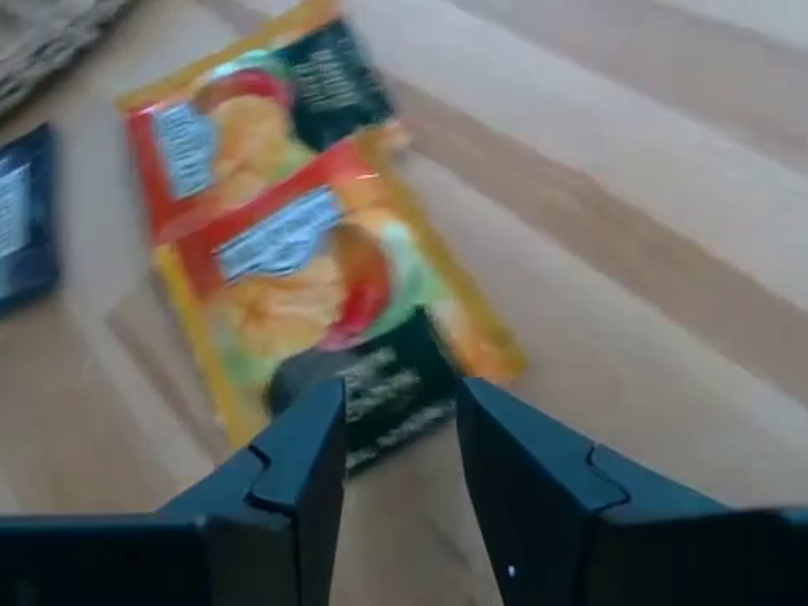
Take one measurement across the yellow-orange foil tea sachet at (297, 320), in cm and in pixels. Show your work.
True size: about 6.4 cm
Opposite edges: (201, 361), (449, 256)
Size in the image = sqrt((449 - 201)^2 + (361 - 256)^2) = 269 px
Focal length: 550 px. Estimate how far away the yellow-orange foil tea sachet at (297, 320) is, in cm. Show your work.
Distance from the camera = focal length * true size / size in the image = 550 * 6.4 / 269 = 13.1 cm
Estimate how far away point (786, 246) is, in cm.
11.0
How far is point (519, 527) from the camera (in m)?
0.08
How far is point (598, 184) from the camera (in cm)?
12.5
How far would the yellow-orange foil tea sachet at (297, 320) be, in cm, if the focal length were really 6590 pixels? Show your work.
Distance from the camera = focal length * true size / size in the image = 6590 * 6.4 / 269 = 156.8 cm
